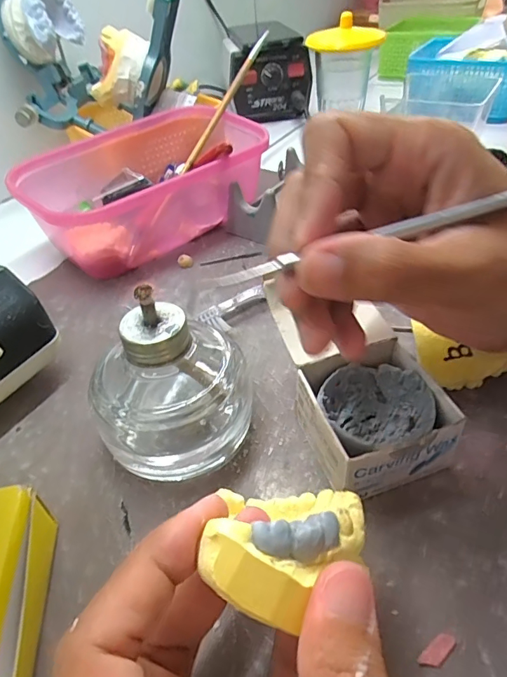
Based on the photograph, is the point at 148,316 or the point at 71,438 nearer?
the point at 148,316

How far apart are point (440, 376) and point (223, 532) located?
0.564ft

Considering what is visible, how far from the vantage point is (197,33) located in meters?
0.682

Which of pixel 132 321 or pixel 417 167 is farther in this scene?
pixel 132 321

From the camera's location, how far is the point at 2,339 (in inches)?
8.96

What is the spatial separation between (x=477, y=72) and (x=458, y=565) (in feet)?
1.763

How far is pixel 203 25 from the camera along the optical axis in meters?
0.666

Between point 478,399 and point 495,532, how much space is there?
0.071 metres

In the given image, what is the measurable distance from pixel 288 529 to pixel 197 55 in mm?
788

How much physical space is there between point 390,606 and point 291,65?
0.586 metres

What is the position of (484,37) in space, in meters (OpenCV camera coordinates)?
(0.294, -0.383, 0.576)

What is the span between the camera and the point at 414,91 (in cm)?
50.9

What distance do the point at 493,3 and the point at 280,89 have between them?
763 millimetres

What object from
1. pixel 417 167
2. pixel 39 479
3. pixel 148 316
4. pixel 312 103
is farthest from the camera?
pixel 312 103

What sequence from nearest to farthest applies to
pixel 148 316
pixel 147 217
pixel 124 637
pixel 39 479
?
pixel 124 637, pixel 148 316, pixel 39 479, pixel 147 217

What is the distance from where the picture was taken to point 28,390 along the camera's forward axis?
26.3 centimetres

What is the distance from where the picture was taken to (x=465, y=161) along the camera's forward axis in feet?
0.495

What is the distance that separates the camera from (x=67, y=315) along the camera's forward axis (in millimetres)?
313

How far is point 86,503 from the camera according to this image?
8.16 inches

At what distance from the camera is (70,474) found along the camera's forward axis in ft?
0.718

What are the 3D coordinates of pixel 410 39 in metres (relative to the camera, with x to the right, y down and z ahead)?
(0.231, -0.441, 0.668)

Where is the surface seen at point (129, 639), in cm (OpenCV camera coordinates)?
(-2.7, 6.4, 9.6)
